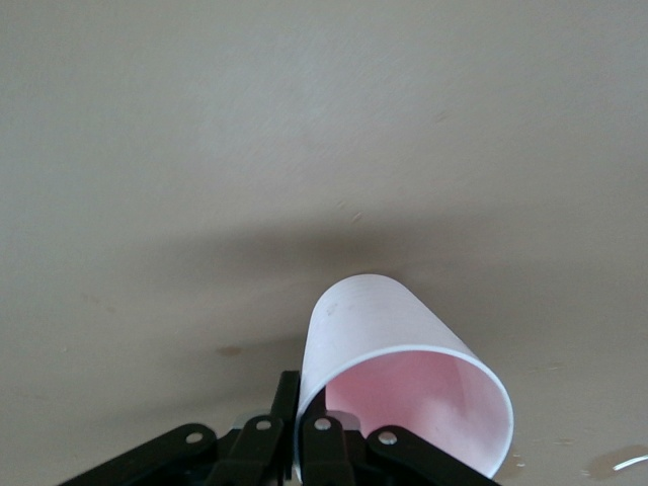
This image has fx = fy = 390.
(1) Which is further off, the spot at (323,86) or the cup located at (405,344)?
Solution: The spot at (323,86).
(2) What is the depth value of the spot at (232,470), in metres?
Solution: About 0.090 m.
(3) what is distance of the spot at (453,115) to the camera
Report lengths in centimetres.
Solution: About 21.1 cm.
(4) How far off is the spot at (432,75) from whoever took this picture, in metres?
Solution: About 0.207 m.
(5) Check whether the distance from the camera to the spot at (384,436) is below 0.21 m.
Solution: Yes.
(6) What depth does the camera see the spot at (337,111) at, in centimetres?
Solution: About 20.9 cm.
